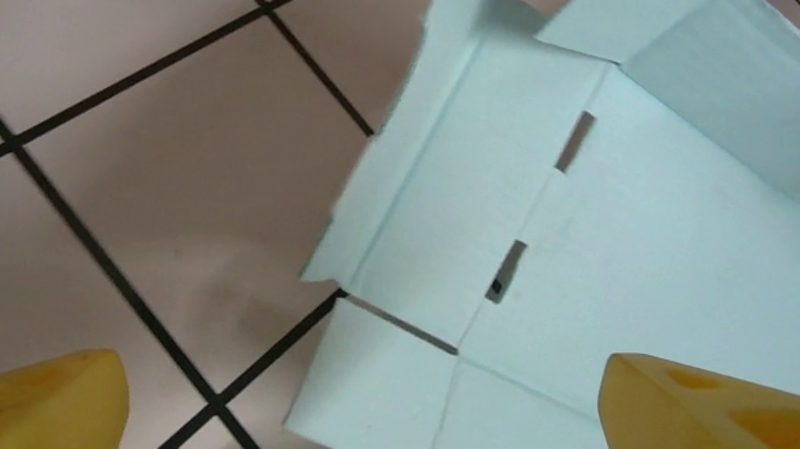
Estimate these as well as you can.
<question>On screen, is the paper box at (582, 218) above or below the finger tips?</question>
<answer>above</answer>
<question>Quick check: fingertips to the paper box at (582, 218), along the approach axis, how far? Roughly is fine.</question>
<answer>8 centimeters</answer>
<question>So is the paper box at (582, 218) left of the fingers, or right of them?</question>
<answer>right</answer>
